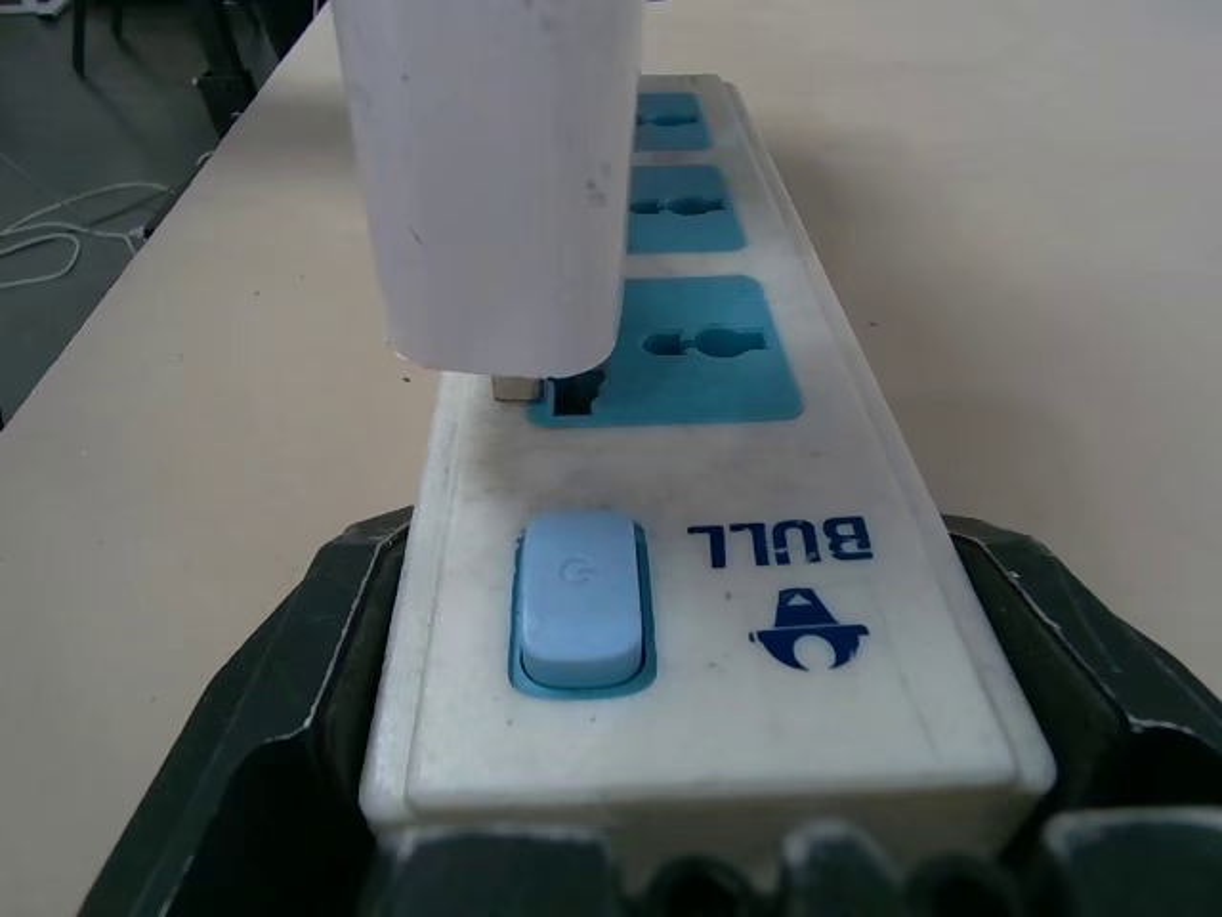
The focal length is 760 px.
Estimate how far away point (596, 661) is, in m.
0.063
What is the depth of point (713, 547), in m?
0.074
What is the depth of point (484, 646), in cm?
6.7
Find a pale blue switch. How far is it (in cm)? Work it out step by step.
Location: (579, 577)
Edge pixels: (519, 602), (638, 596)
Apparent span = √((638 - 519)² + (602 - 596)²) = 119 px
Real span ≈ 1.0 cm
Depth = focal length × real span / apparent span = 760 × 1.0 / 119 = 6.4 cm
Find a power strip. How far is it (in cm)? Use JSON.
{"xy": [783, 520], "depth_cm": 7.5}
